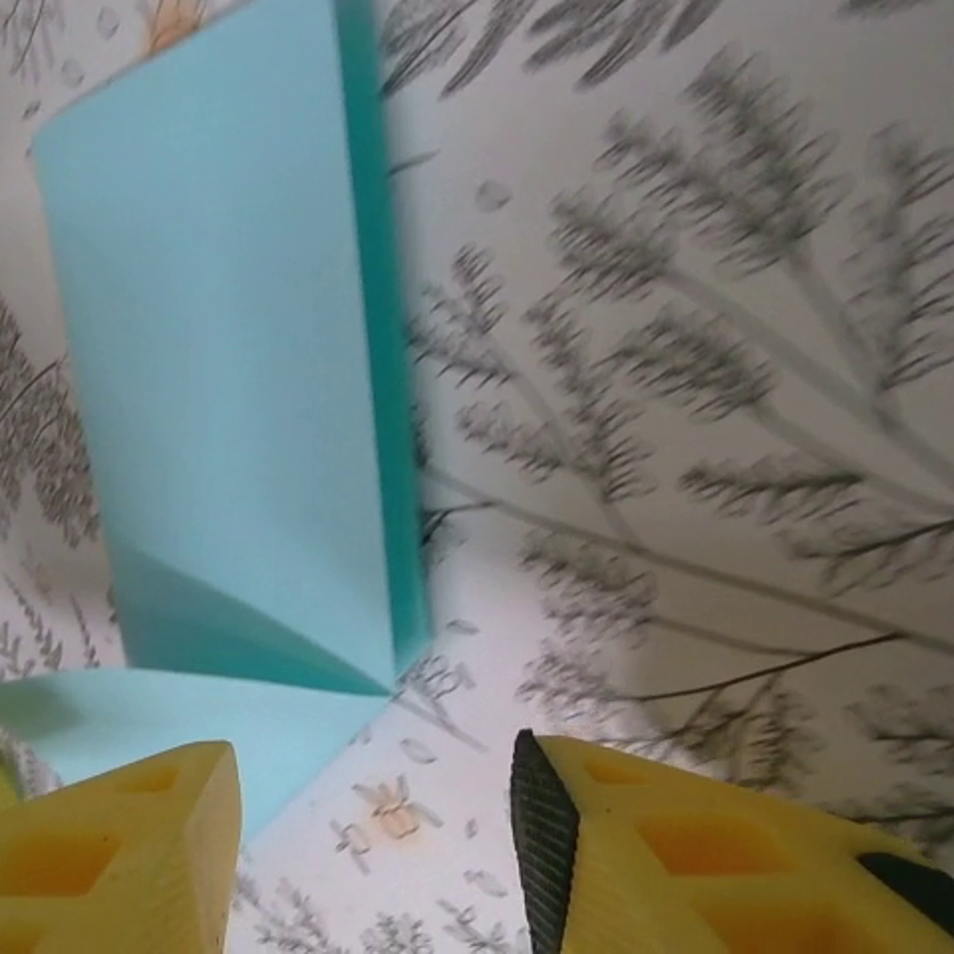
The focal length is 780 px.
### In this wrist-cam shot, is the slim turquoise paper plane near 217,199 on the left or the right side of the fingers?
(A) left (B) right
(A) left

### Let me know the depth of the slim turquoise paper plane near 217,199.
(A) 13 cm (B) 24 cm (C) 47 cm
(A) 13 cm

